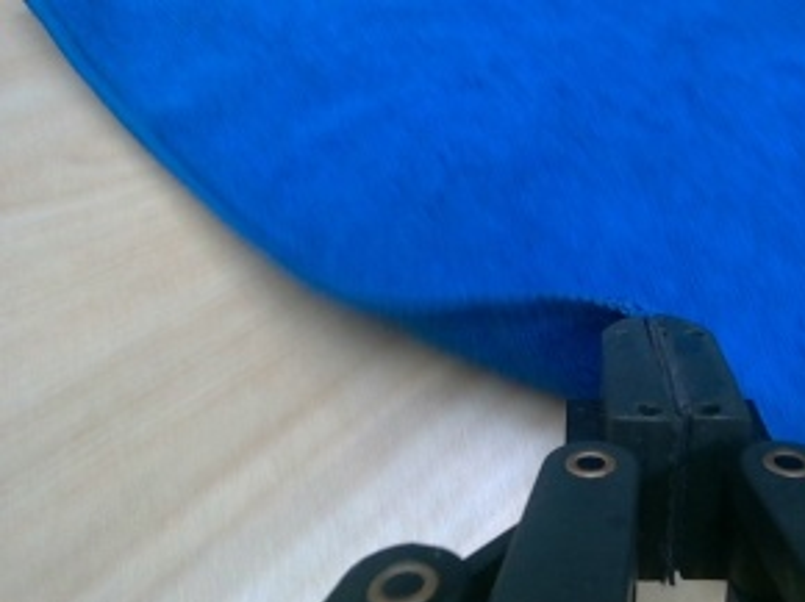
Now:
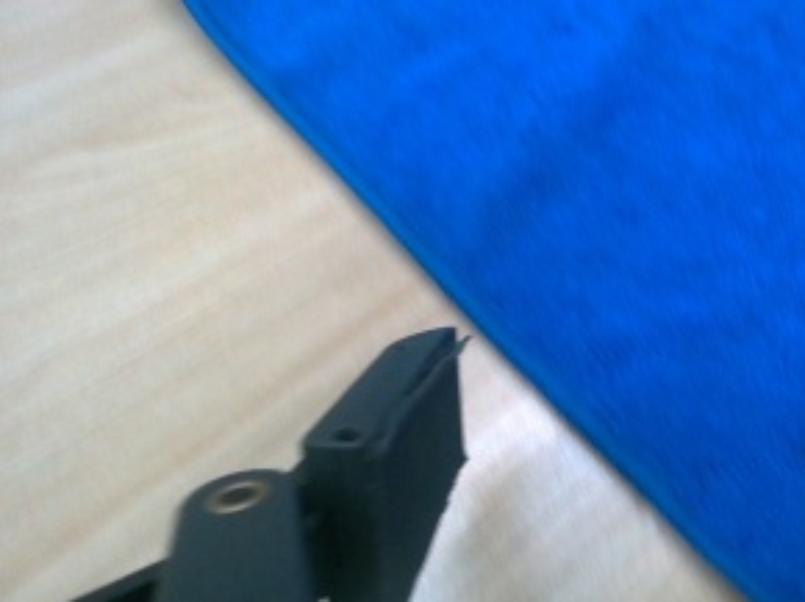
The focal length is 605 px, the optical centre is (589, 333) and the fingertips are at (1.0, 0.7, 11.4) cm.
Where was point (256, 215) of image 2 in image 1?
[158, 299]
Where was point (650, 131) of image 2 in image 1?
[564, 197]
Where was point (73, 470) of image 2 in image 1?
out of view
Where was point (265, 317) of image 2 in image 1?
[169, 420]
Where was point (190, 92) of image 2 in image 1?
[78, 156]
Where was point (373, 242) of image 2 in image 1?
[295, 330]
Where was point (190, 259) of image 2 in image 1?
[76, 352]
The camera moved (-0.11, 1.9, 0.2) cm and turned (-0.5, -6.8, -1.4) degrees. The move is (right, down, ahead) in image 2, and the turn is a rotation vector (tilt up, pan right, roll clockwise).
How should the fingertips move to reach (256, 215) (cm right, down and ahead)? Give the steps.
Same point in image 1: (158, 299)
Lens distortion: small
Without the rotation = (158, 299) rotated by (0.5, 6.8, 1.4) degrees = (259, 287)
Shift in y = 287 - 215 = 72 px
Pixels from centre = 287 - 333 = -46 px
Depth = (focal length · move down - pixels from centre · move ahead) / shift = (605 · 1.9 - (-46) · 0.2) / 72 = (1149.5 - (-9.2)) / 72 = 1158.7 / 72 = 16.1 cm
Right of the camera = (x - centre x) · depth / focal length = (256 - 589) · 16.1 / 605 = -8.9 cm
Down from the camera = (y - centre y) · depth / focal length = (215 - 333) · 16.1 / 605 = -3.1 cm
Offset = (right, down, depth) - fingertips = (-8.9, -3.1, 16.1) - (1.0, 0.7, 11.4) = (-9.9, -3.8, 4.7) cm
Between the fingers? no
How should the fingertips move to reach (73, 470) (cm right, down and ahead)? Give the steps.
Same point in image 1: out of view, so can't triangulate
Depth ≈ 12.8 cm
Right of the camera ≈ -11.1 cm
Down from the camera ≈ 2.9 cm
Offset = (right, down, depth) - fingertips = (-11.1, 2.9, 12.8) - (1.0, 0.7, 11.4) = (-12.1, 2.2, 1.4) cm
Between the fingers? no
